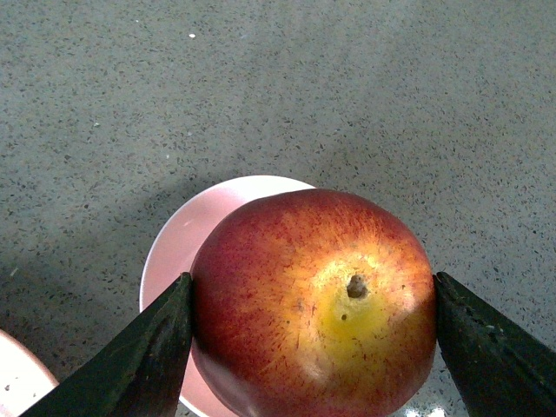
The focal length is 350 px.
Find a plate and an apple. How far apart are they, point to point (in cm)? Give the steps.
Plate: at (168, 256), depth ≈ 16.1 cm
Apple: at (315, 323), depth ≈ 8.1 cm
Offset in the image plane ≈ 6.0 cm
Depth offset = 16.1 − 8.1 = 8.0 cm
Straight-line distance = √(offset in the image plane² + depth offset²) = √(6.0² + 8.0²) = 10.0 cm
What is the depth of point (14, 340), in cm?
14.1
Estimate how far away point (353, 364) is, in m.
0.082
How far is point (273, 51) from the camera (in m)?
0.285
